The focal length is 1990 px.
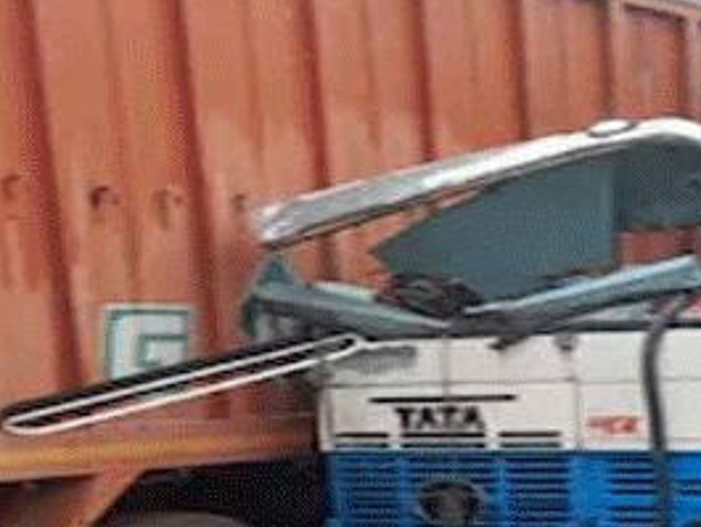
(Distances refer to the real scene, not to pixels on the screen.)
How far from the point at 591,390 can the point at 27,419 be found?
1576 millimetres

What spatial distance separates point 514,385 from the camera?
18.4 feet

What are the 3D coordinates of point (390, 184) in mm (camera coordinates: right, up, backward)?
(123, 245, -6173)

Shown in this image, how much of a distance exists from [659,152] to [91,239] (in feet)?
5.57

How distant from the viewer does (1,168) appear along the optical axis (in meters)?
5.76

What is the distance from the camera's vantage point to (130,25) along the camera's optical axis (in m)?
6.15

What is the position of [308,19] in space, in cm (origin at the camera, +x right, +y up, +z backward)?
(-14, 81, -667)

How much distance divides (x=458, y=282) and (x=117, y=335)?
104 centimetres

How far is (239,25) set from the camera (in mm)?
6458

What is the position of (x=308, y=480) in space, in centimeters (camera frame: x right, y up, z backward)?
(-14, -70, -645)

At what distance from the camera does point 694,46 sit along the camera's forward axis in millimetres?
8375

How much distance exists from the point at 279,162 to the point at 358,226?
1.16 feet

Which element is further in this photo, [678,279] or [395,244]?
[395,244]

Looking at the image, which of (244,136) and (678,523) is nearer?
(678,523)

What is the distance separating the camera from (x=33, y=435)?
18.5 ft

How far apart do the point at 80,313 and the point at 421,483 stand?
1.12 meters

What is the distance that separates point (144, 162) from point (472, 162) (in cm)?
100

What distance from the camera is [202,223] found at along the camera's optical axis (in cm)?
630

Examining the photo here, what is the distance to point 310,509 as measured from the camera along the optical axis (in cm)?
646

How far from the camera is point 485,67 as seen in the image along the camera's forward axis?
730 cm
